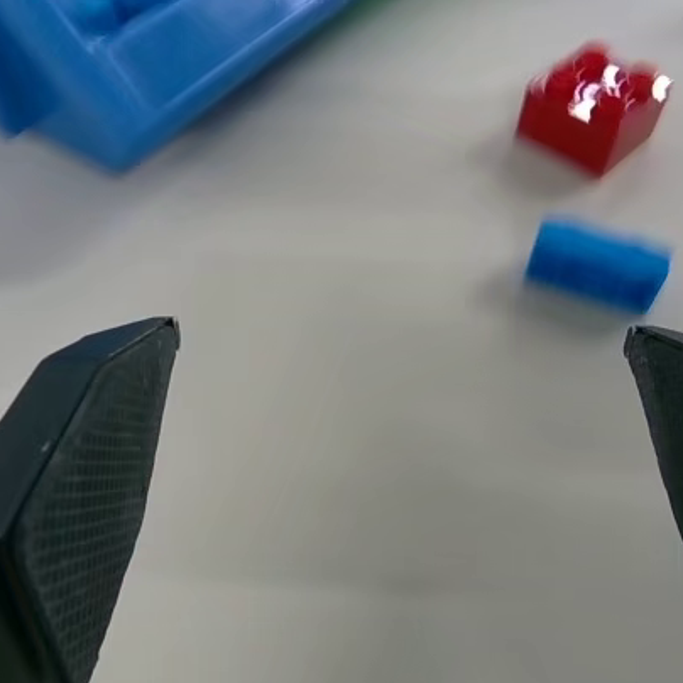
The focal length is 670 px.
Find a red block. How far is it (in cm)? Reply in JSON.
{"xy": [595, 107], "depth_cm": 19.4}
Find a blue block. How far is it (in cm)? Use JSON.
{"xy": [590, 262], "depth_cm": 16.0}
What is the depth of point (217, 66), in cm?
18.1
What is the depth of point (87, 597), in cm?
6.7
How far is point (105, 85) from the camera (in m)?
0.16
